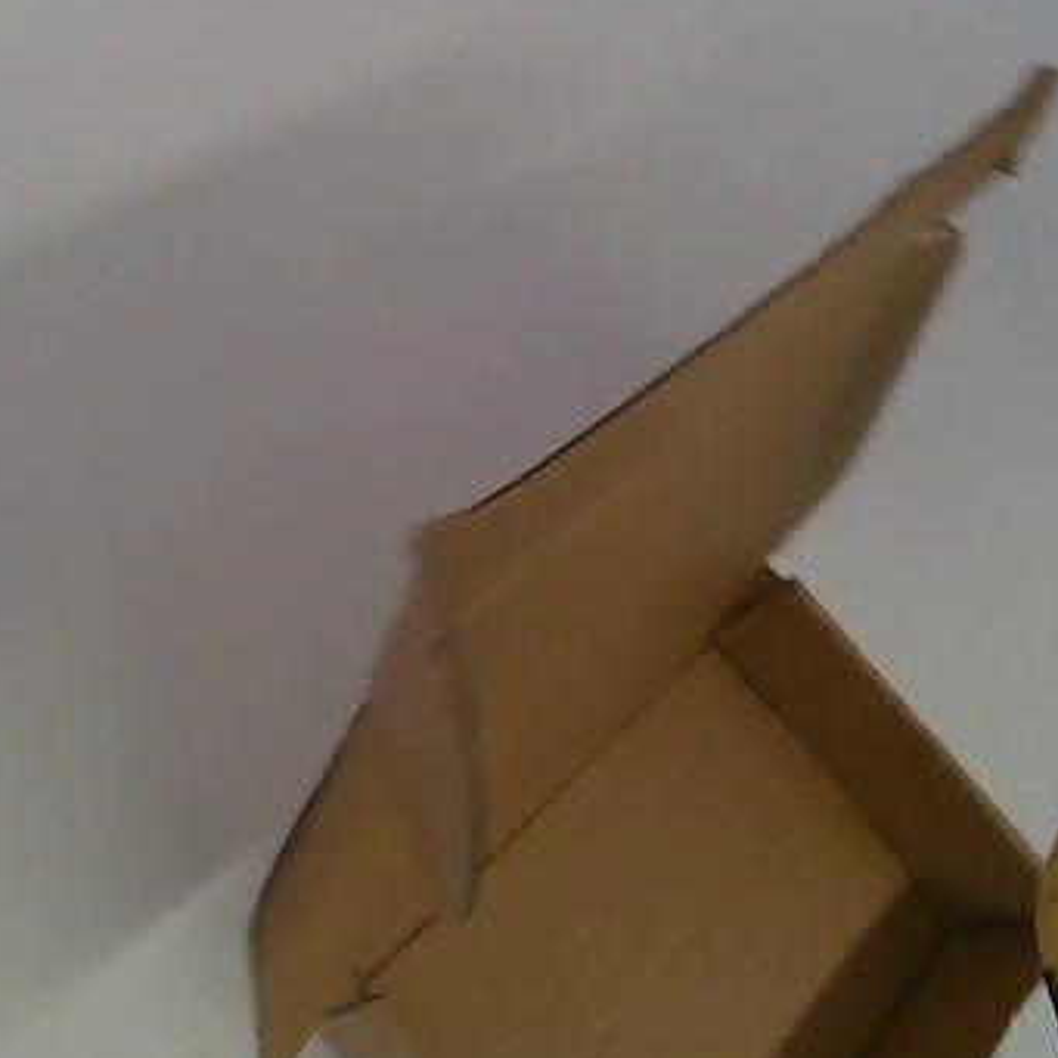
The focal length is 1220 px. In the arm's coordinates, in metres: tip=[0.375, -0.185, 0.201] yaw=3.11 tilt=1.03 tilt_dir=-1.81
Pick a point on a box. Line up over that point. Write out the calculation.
Box: at (687, 916)
Going straight down, the gripper lands at: (134, 1047)
Error right in the picture ~ 0.130 m
Error up in the picture ~ 0.032 m
Picture right, in the arm's axes = (cos(yaw), sin(yaw)) = (cos(3.11), sin(3.11)) = (-1.000, 0.032)
Picture up, in the arm's axes = (-sin(yaw), cos(yaw)) = (-0.032, -1.000)
Move = error right * picture right + error up * picture up = 0.130 * (-1.000, 0.032) + 0.032 * (-0.032, -1.000) = (-0.131, -0.028) m
Target = tip + move = (0.375, -0.185) + (-0.131, -0.028) = (0.244, -0.213) m
Length of the move = sqrt((-0.131)**2 + (-0.028)**2) = 0.134 m
Lined up already (within 0.02 m)? 0.134 >= 0.02, so no
